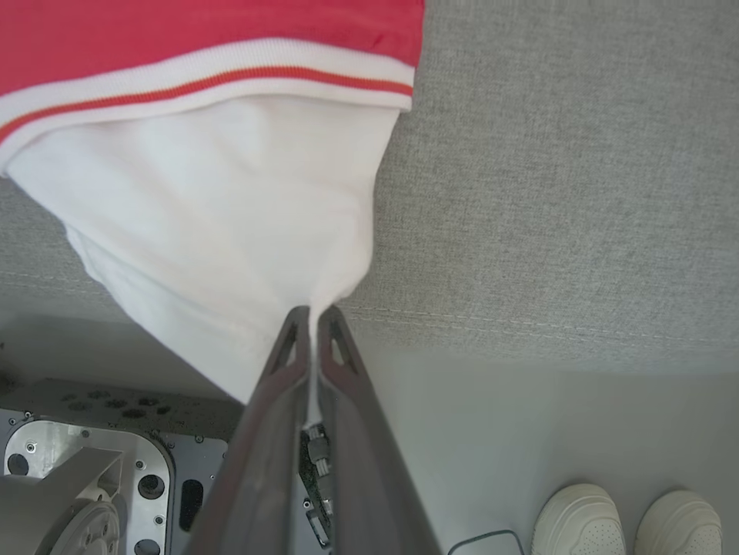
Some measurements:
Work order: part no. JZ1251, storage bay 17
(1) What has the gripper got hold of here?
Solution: A piece of white fabric
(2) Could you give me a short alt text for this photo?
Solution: A robot gripper pinches white fabric on a red and white garment lying on a grey surface.
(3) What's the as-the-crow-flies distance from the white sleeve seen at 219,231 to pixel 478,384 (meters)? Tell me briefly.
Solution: About 0.150 m apart.
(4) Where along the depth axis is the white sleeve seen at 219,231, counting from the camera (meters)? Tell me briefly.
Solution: Maybe 0.132 m.
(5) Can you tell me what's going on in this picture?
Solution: Seen from above, a dark two-fingered gripper is pinching white cloth that joins a red part with a striped trim, on a grey fabric surface, with a pair of pale shoes and some metal machinery below.
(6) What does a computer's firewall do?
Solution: Filters network traffic to block unwanted connections
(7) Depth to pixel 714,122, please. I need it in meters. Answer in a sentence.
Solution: It's roughly 0.171 m from the lens.
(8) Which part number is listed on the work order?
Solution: The part number listed is JZ1251.
